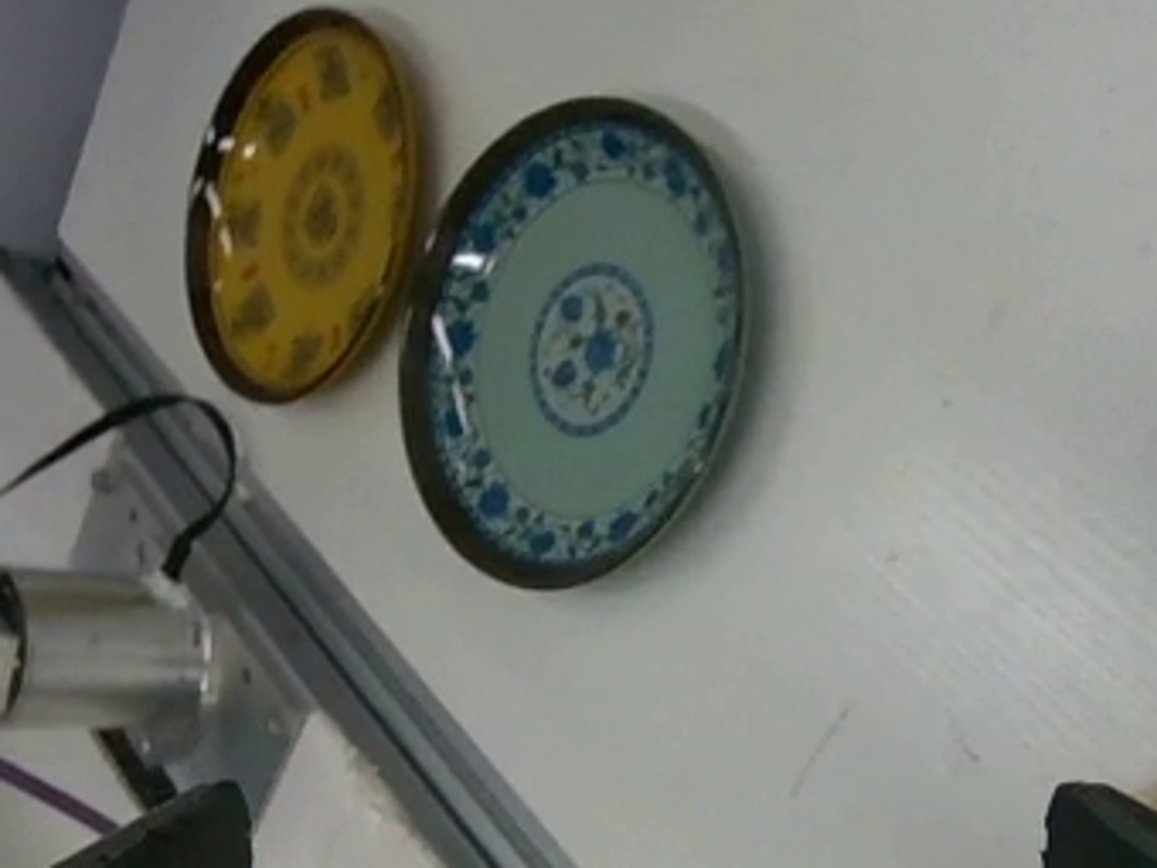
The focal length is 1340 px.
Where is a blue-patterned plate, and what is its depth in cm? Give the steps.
Position in the image: (576, 338)
Endpoints: (534, 587), (615, 100)
Apparent size = √((615 - 534)² + (587 - 100)²) = 494 px
True size ≈ 14.8 cm
Depth = focal length × true size / apparent size = 1340 × 14.8 / 494 = 40.1 cm
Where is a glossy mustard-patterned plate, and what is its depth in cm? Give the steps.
Position in the image: (304, 195)
Endpoints: (302, 15), (302, 396)
Apparent size = 396 - 15 = 381 px
True size ≈ 14.7 cm
Depth = focal length × true size / apparent size = 1340 × 14.7 / 381 = 51.7 cm
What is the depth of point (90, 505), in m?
0.620
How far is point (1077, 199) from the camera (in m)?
0.316
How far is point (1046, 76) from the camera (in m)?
0.322
